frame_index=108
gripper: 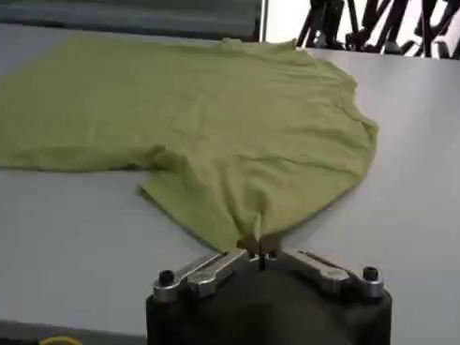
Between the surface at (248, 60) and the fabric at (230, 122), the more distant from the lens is the surface at (248, 60).
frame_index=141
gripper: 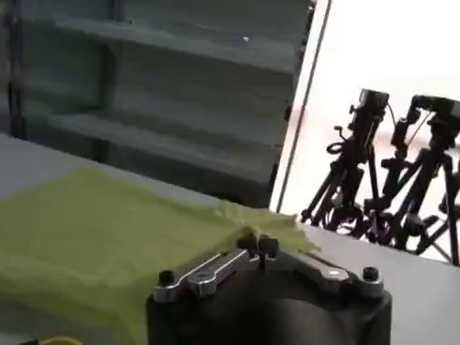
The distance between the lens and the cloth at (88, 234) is 43.6 cm.
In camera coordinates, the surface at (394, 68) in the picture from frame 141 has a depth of 133.7 cm.
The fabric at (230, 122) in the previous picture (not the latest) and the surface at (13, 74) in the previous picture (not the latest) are 34.8 cm apart.
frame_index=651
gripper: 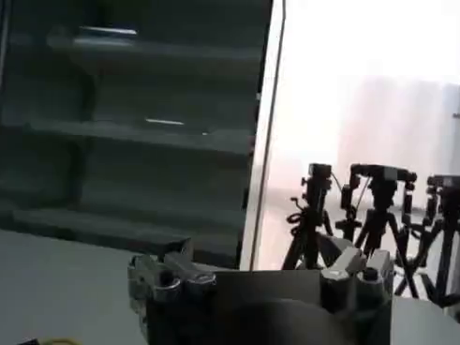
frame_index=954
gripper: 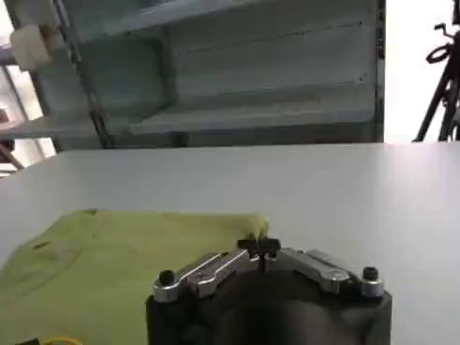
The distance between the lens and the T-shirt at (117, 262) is 30.6 cm.
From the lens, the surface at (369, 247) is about 26.7 cm away.
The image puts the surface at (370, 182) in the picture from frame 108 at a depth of 29.5 cm.
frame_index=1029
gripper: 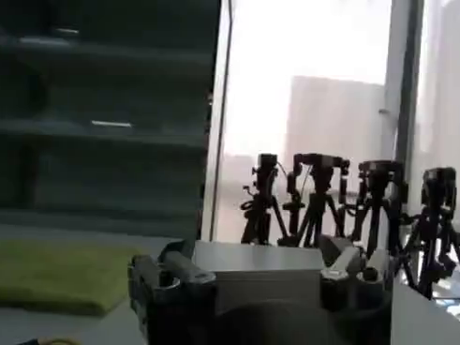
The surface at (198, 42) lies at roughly 164.7 cm from the camera.
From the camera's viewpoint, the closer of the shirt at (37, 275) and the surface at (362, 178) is the shirt at (37, 275).
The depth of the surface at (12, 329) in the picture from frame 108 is 19.3 cm.
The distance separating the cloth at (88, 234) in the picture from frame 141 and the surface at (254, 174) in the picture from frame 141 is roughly 67.0 cm.
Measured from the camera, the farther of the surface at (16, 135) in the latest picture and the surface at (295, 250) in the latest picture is the surface at (16, 135) in the latest picture.
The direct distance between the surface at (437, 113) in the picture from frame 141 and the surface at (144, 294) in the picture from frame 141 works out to 107.2 cm.
